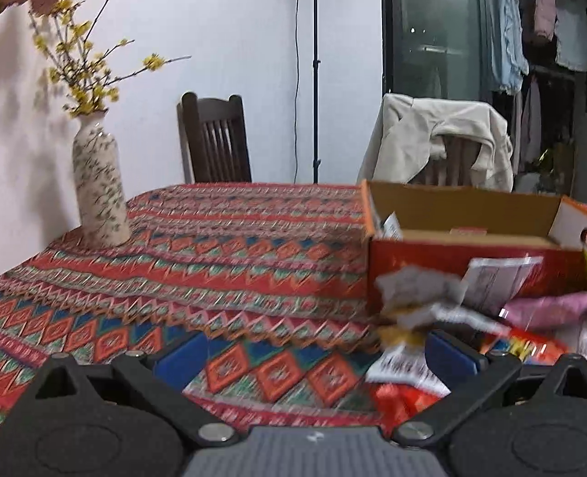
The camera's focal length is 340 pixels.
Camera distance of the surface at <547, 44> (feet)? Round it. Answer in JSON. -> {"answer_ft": 7}
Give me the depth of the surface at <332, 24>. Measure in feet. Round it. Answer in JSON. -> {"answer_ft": 5}
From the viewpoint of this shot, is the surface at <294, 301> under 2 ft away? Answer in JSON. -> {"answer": true}
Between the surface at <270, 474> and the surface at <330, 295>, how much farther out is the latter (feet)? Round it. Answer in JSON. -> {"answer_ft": 1}
